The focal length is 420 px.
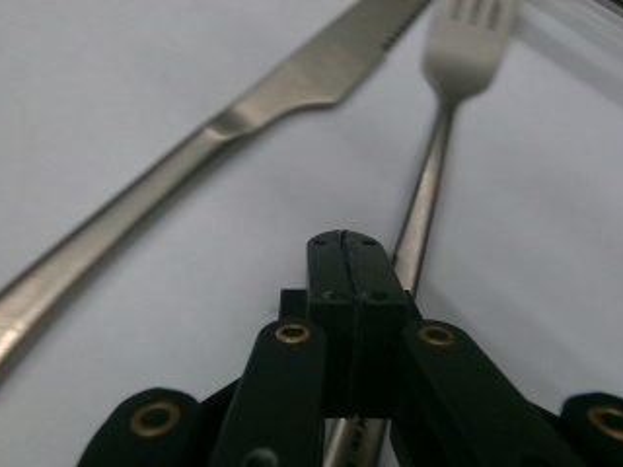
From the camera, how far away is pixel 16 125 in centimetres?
12.3

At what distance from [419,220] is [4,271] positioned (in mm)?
113

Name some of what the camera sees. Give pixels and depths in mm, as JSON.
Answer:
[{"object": "steel fork", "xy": [444, 107], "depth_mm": 125}, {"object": "steel knife", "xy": [178, 185], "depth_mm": 116}]

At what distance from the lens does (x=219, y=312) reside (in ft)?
0.353

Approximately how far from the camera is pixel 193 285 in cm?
11.0

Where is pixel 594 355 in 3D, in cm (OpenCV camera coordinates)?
(6.9, 3.0, 10.5)

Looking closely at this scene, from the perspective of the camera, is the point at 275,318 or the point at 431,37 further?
the point at 431,37

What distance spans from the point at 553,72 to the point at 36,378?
16.7cm

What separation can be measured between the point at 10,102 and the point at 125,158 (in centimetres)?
4.3

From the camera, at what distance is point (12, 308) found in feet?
0.352

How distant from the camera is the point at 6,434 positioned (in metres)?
0.099

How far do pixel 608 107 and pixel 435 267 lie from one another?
0.072 m

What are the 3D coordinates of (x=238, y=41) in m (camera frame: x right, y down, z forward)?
(-0.023, -0.061, 0.132)

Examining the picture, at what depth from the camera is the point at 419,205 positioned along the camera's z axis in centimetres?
11.6

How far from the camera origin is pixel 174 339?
10.6 cm

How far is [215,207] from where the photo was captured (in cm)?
11.6
